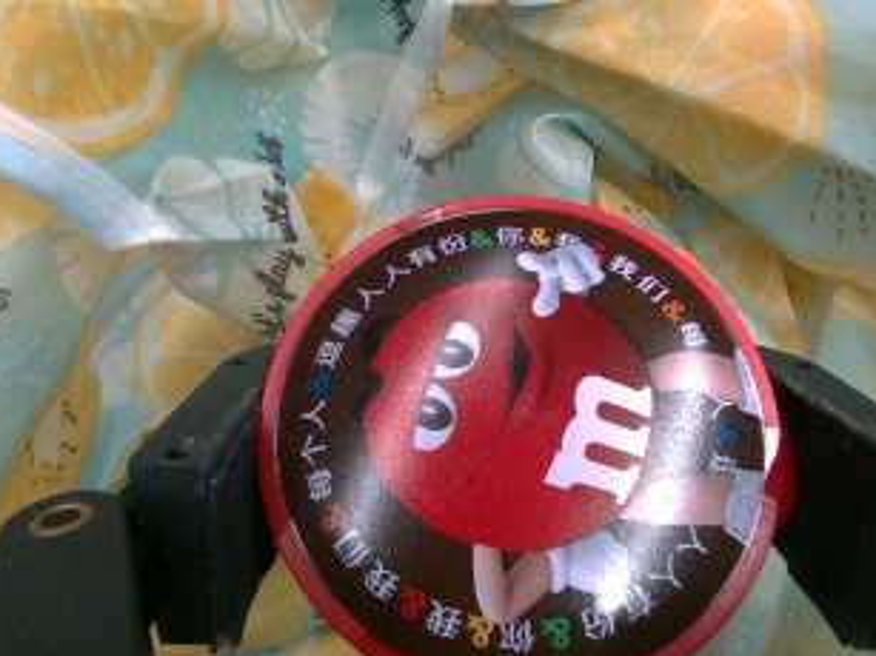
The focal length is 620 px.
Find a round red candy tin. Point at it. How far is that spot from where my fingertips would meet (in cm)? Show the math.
Where the fingertips would meet: pixel (509, 383), depth ≈ 11.4 cm
Round red candy tin: pixel (520, 426), depth ≈ 7.0 cm
Forward = object depth − fingertip depth = 7.0 − 11.4 = -4.4 cm
Right of the fingertips ≈ -0.2 cm
Down from the fingertips ≈ 0.2 cm
Total distance = √(forward² + right² + down²) = √((-4.4)² + (-0.2)² + 0.2²) = 4.4 cm
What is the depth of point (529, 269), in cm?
7.7
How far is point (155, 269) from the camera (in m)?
0.141
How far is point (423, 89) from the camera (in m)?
0.131
